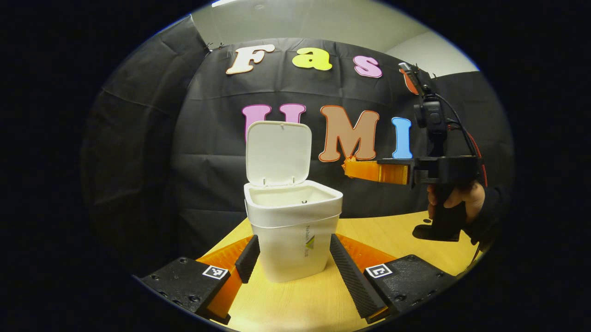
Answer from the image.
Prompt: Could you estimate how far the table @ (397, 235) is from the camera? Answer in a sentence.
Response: Measured from the camera, the table @ (397, 235) is 428 mm away.

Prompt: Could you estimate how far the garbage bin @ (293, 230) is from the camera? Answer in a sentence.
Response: Measured from the camera, the garbage bin @ (293, 230) is 236 mm away.

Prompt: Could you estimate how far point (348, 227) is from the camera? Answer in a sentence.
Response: Measured from the camera, point (348, 227) is 554 mm away.

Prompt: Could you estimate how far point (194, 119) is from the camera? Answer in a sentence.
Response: Measured from the camera, point (194, 119) is 623 mm away.

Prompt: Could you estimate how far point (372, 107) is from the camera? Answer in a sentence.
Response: Measured from the camera, point (372, 107) is 616 mm away.

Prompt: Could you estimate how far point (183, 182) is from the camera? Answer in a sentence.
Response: Measured from the camera, point (183, 182) is 640 mm away.

